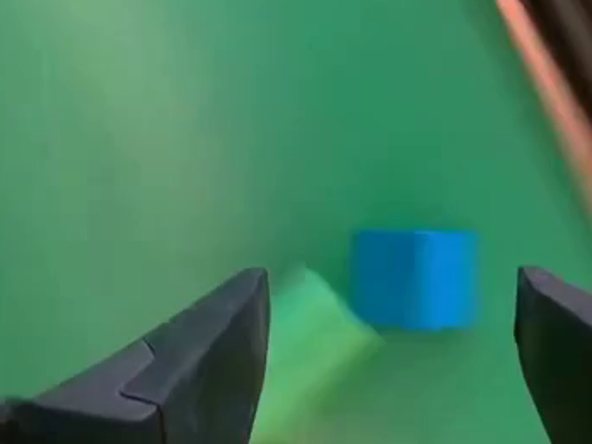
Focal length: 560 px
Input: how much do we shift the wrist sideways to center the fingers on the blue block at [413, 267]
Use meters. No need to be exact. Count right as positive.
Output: +0.01
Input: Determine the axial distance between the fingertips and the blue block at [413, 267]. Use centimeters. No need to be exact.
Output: 6
